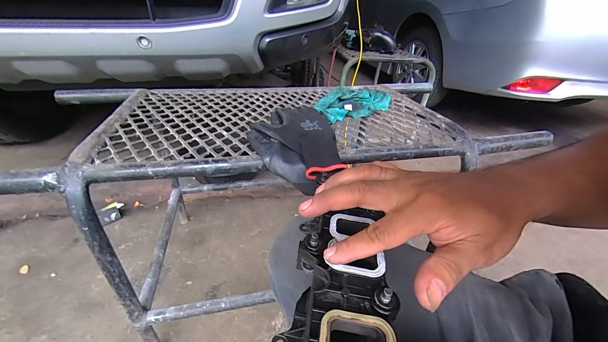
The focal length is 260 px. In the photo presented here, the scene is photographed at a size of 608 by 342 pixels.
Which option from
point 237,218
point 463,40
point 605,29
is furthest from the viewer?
point 463,40

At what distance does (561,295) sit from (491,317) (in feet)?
0.371

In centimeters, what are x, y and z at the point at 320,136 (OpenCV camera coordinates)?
(2.7, -5.8, 43.2)

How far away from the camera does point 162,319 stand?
1.682ft

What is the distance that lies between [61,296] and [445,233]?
0.966m

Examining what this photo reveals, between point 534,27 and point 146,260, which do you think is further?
point 534,27

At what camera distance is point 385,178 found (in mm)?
222

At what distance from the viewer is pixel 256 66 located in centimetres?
78.4

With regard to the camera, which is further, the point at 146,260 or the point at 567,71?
the point at 567,71

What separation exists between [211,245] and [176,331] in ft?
0.877

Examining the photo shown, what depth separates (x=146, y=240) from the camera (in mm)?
864

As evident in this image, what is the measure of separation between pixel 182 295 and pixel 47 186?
492 mm

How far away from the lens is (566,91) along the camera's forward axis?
1.197 m

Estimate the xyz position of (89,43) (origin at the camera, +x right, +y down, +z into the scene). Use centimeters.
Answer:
(-48.5, -28.9, 58.6)

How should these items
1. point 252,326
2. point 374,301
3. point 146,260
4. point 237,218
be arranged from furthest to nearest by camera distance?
point 237,218 → point 146,260 → point 252,326 → point 374,301

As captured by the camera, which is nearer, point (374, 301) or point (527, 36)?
point (374, 301)

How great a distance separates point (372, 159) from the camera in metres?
0.447

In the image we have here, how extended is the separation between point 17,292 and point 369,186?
101.5 cm

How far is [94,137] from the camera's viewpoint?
40.4cm

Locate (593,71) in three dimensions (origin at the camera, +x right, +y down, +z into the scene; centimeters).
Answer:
(126.8, -43.4, 113.4)

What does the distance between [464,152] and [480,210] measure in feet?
1.134

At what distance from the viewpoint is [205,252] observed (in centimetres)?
84.1

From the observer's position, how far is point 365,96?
61.2 centimetres
